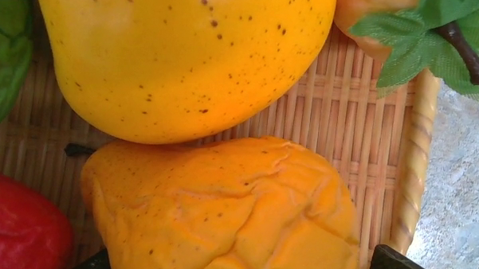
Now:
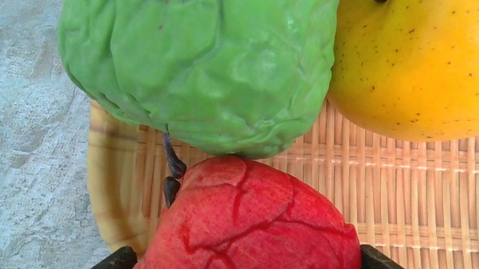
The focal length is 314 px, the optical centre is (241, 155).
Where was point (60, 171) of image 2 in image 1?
out of view
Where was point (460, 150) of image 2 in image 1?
hidden
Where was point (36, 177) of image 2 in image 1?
out of view
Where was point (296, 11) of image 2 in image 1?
out of view
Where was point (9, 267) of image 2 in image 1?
out of view
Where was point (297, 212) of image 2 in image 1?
out of view
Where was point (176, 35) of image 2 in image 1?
out of view
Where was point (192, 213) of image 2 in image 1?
out of view
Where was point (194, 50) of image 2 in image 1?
out of view
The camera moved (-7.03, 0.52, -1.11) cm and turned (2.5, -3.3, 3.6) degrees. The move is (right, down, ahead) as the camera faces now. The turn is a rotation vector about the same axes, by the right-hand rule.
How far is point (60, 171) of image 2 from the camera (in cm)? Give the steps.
Same point in image 1: out of view, so can't triangulate
Depth by eye ≈ 13.3 cm
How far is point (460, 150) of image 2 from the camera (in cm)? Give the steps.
Same point in image 1: hidden, so can't triangulate
Depth by eye ≈ 13.0 cm
